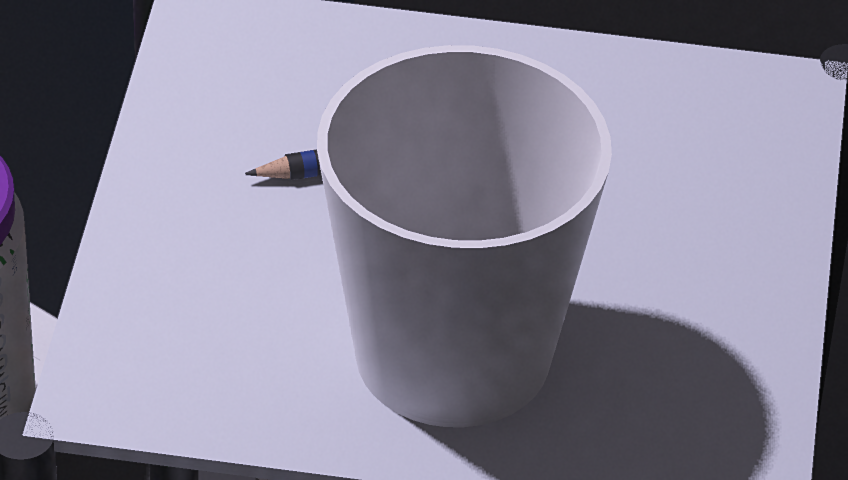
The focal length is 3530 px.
Would the cup make it through a 10 cm-wide passage?
A) Yes
B) No
Answer: A)
the depth at the cup?
A) 64 cm
B) 108 cm
C) 38 cm
D) 182 cm
Answer: B)
How long is the cup in actual size?
A) 40 cm
B) 21 cm
C) 11 cm
Answer: C)
